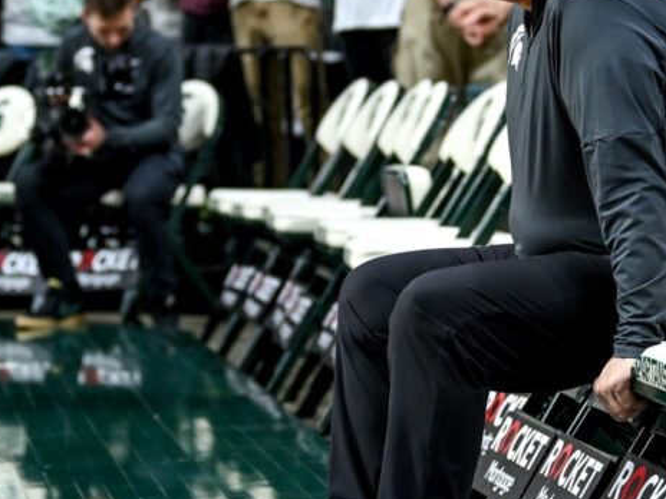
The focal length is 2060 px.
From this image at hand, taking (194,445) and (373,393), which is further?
(194,445)

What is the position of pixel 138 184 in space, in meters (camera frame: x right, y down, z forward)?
(-0.87, -0.29, 9.20)

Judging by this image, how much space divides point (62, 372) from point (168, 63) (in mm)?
1960

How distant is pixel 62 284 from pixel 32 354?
1.02m

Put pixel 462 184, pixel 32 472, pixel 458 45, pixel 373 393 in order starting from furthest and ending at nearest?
1. pixel 458 45
2. pixel 462 184
3. pixel 32 472
4. pixel 373 393

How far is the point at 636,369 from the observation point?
353 cm

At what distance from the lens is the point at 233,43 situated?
34.8ft

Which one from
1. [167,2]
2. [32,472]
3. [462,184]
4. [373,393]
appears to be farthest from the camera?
[167,2]

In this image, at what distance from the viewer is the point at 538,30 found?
387cm

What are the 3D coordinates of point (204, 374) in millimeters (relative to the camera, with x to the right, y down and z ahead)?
(-481, 470, 7723)

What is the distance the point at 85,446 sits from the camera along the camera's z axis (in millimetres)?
6220

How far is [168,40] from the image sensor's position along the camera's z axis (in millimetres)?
9239

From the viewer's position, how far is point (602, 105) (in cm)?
361

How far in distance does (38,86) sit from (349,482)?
5.69 meters

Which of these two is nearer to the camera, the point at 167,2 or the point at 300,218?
the point at 300,218

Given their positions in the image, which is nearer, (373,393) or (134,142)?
(373,393)

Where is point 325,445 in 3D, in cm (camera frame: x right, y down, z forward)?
(-2, 60, 628)

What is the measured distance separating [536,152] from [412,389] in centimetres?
52

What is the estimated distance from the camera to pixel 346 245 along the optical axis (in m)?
6.42

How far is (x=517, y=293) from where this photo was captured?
375 centimetres

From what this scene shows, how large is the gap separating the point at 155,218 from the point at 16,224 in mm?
1202

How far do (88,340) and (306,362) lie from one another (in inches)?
57.6

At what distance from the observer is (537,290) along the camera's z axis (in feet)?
12.3
